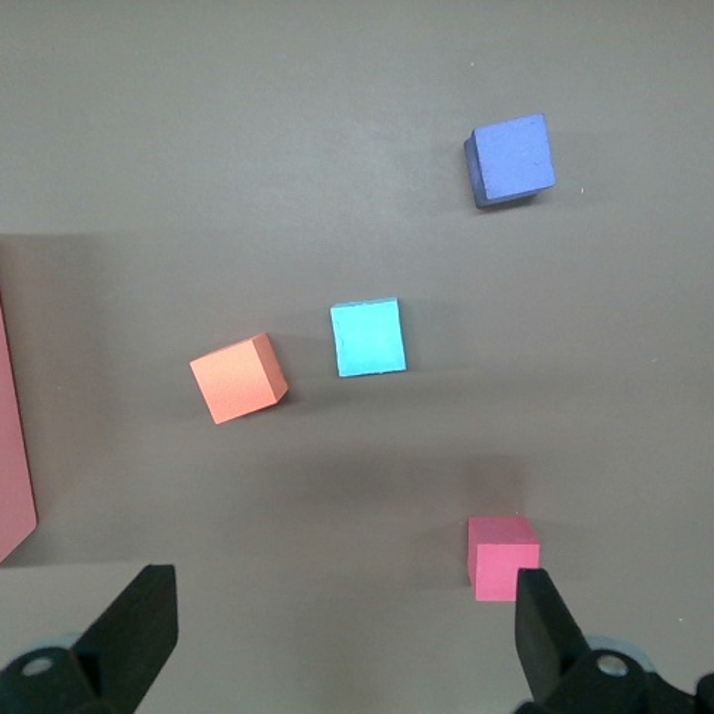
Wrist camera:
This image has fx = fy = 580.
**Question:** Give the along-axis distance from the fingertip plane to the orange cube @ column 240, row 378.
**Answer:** About 33.9 cm, forward only.

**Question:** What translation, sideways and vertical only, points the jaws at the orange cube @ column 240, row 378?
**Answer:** Adjust 11.6 cm to the left and 2.0 cm up.

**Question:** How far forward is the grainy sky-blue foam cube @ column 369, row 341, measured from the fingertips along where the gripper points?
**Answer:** The grainy sky-blue foam cube @ column 369, row 341: 33.8 cm.

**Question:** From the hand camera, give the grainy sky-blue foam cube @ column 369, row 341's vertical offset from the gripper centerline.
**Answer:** Looks like 5.2 cm up.

